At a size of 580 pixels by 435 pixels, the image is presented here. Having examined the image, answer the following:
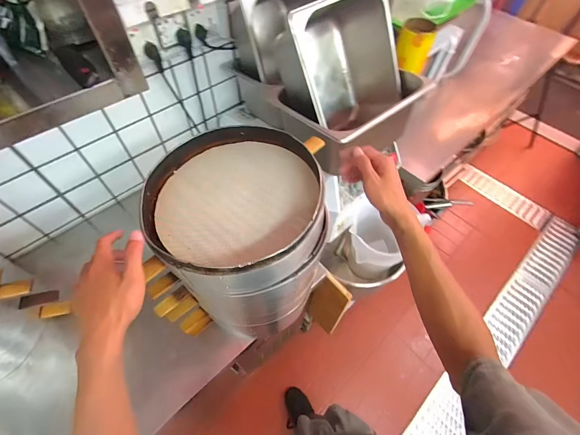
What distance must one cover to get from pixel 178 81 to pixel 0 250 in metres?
0.63

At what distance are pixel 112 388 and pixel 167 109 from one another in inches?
28.73

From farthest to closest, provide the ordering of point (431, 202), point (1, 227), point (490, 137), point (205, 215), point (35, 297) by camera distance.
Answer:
point (490, 137), point (431, 202), point (1, 227), point (35, 297), point (205, 215)

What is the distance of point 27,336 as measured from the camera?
66.7 centimetres

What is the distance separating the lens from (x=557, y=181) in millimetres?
2064

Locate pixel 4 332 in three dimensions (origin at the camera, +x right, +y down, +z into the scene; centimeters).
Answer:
(-60.2, 24.2, 61.6)

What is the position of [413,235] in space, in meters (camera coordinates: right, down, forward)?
(0.172, 0.025, 0.407)

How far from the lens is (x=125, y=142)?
0.81 metres

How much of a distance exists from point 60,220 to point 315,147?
0.76 metres

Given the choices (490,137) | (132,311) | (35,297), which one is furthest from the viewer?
(490,137)

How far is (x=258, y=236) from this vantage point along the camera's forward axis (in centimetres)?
44.7

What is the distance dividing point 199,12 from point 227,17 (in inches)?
3.61

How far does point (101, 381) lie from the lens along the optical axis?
0.31 m

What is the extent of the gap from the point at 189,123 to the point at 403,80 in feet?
2.03

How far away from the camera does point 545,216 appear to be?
1.81m

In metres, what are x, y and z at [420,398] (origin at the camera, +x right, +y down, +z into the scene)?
(0.607, 0.842, 1.355)

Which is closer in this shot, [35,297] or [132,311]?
[132,311]

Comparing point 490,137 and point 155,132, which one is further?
point 490,137

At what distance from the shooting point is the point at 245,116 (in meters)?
0.92

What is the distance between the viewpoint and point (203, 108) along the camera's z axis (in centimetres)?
89.2

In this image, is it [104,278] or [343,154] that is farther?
[343,154]

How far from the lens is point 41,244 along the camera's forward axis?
81.7cm

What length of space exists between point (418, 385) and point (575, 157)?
72.80 inches
